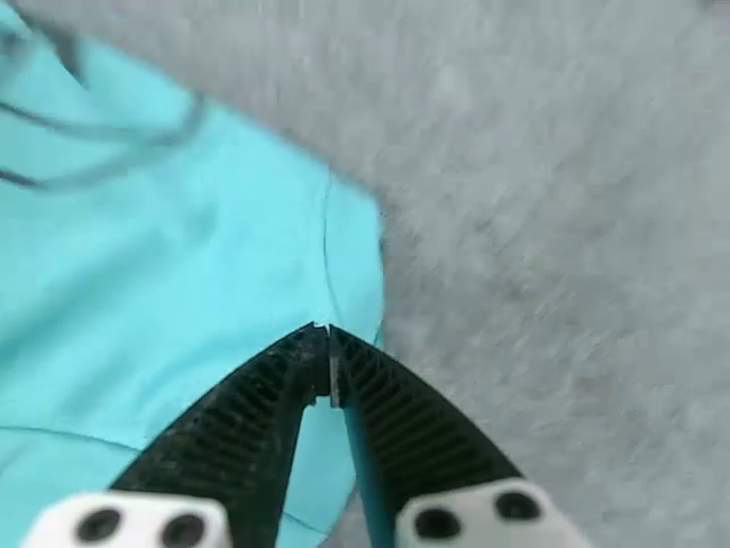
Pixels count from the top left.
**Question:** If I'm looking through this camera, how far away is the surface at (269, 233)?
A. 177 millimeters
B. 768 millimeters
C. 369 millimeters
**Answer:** A.

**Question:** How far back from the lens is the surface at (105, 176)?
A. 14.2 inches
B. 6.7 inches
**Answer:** B.

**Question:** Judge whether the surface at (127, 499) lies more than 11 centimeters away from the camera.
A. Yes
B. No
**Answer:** B.

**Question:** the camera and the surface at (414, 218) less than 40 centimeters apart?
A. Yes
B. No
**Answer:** A.

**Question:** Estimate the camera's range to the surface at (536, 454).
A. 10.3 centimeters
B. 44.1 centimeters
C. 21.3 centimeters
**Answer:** C.

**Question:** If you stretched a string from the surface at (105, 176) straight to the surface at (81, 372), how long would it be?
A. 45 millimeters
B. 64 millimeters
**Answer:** B.

